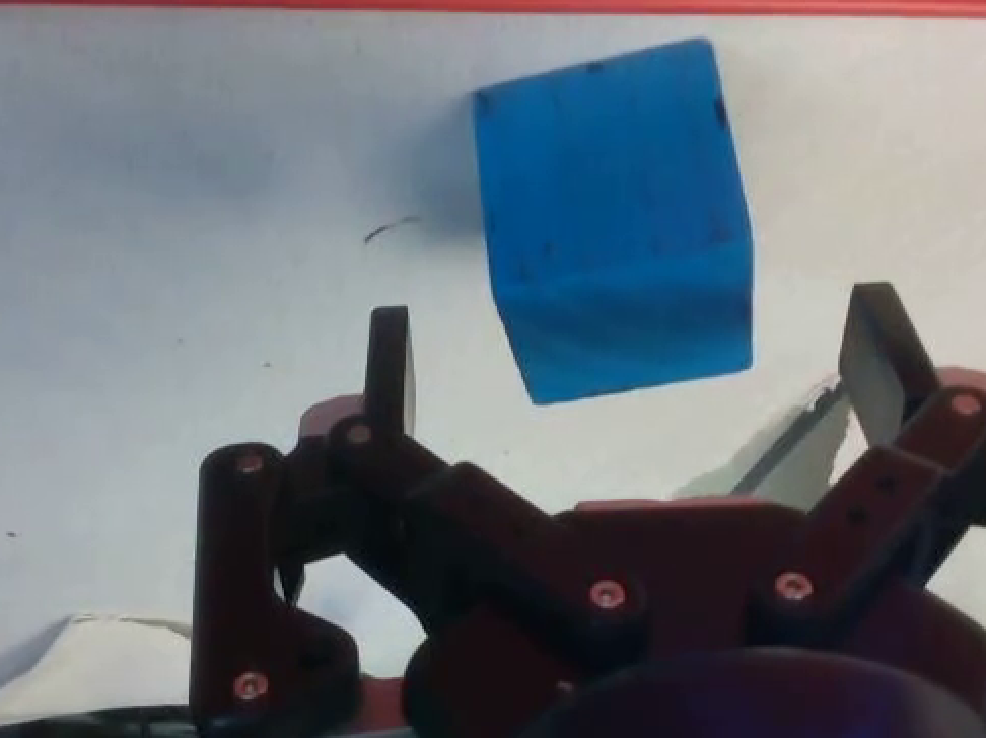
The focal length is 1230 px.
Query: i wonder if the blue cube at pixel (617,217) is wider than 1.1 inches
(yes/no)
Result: Yes.
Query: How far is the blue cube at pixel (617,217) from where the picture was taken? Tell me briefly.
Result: Approximately 9.3 inches.
